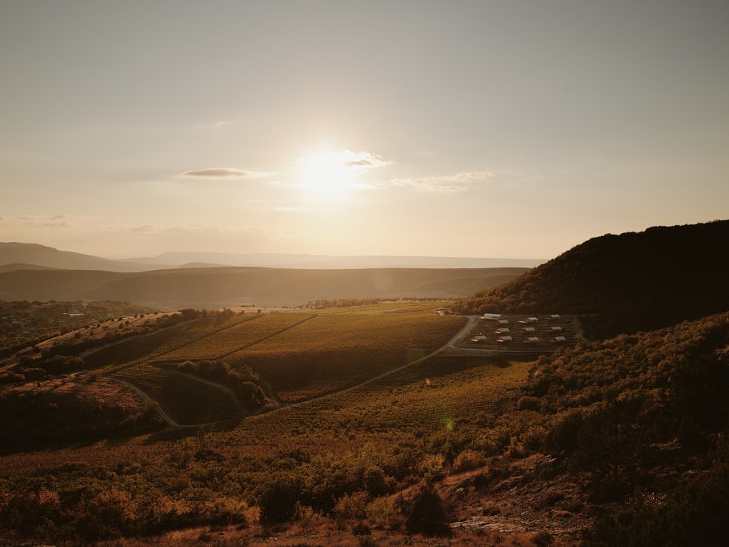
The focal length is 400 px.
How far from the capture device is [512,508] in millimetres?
17434

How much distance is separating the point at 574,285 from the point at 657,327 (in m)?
21.0

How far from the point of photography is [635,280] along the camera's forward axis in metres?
62.7

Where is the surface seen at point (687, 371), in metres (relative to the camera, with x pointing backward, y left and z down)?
(-18.22, -14.50, 4.40)

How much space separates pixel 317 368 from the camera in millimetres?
56214

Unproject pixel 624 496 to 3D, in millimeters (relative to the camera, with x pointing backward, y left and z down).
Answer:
(-14853, -9530, 8173)

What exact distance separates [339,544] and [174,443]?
29560mm

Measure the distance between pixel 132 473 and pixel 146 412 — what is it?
58.2 feet

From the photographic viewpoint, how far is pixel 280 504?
70.0 ft

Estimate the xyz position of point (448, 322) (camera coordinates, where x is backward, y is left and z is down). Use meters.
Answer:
(-68.81, -14.32, 8.41)

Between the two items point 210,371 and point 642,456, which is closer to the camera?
point 642,456

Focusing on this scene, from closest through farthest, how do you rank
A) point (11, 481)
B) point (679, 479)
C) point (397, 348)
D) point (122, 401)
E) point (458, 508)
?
point (679, 479), point (458, 508), point (11, 481), point (122, 401), point (397, 348)

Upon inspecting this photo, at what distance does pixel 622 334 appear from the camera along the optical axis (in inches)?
1826

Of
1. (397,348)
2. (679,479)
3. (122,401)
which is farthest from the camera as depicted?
(397,348)

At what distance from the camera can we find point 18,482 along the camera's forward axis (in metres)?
26.6

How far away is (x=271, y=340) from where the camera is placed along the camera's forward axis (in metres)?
69.5

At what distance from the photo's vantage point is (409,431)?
34.3 metres

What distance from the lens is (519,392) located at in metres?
37.5

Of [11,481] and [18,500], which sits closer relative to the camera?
[18,500]

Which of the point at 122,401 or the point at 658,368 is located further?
the point at 122,401

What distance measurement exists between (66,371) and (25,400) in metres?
12.8

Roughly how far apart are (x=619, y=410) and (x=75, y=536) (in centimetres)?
2660

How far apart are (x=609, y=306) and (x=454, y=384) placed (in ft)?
96.3
